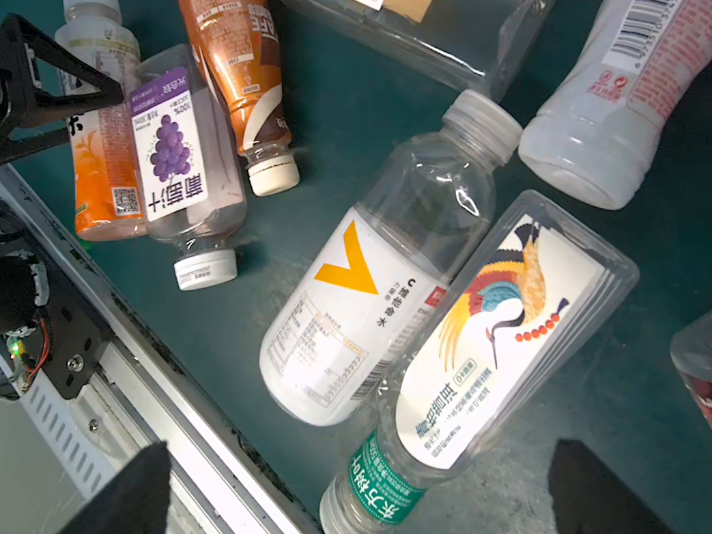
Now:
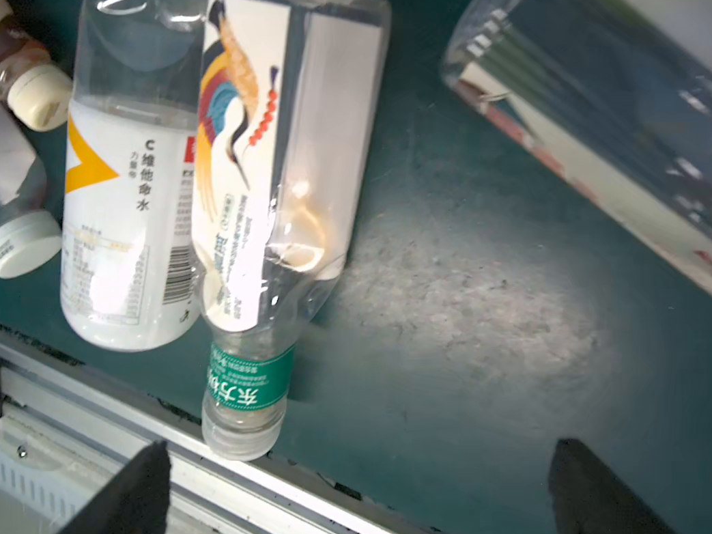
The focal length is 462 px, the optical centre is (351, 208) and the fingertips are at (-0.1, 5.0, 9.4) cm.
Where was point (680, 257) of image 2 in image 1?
out of view
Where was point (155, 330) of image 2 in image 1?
[334, 415]
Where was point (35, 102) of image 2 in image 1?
[276, 180]
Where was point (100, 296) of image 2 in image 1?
[309, 371]
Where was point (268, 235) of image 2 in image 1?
[496, 412]
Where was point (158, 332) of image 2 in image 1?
[334, 417]
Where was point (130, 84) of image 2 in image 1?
[413, 230]
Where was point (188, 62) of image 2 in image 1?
[462, 234]
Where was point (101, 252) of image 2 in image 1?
[332, 341]
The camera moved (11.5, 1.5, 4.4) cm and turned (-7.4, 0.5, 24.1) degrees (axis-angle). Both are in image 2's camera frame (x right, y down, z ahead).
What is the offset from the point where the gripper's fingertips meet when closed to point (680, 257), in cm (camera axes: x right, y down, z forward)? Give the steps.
Match in image 1: out of view, so can't triangulate
Estimated depth ≈ 13.5 cm
Right of the camera = (x - centre x) × depth / focal length = (680 - 351) × 13.5 / 462 = 9.6 cm
Down from the camera = (y - centre y) × depth / focal length = (257 - 208) × 13.5 / 462 = 1.4 cm
Offset = (right, down, depth) - fingertips = (9.6, 1.4, 13.5) - (-0.1, 5.0, 9.4) = (9.7, -3.6, 4.1) cm
Between the fingers? no
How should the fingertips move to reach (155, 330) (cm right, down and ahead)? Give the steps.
Match in image 1: (334, 415)
Lens distortion: small
With the camera's turn undone = (334, 415) rotated by (7.4, -0.5, -24.1) degrees = (401, 339)
Parallax in x = 401 - 155 = 246 px
Pixels from centre = 401 - 351 = 50 px
Depth = (focal length × move right - pixels from centre × move ahead) / parallax = (462 × 11.5 - 50 × 4.4) / 246 = (5313 - 220) / 246 = 5093 / 246 = 20.7 cm
Right of the camera ≈ -8.8 cm
Down from the camera ≈ 5.2 cm
Offset = (right, down, depth) - fingertips = (-8.8, 5.2, 20.7) - (-0.1, 5.0, 9.4) = (-8.7, 0.2, 11.3) cm
Between the fingers? no
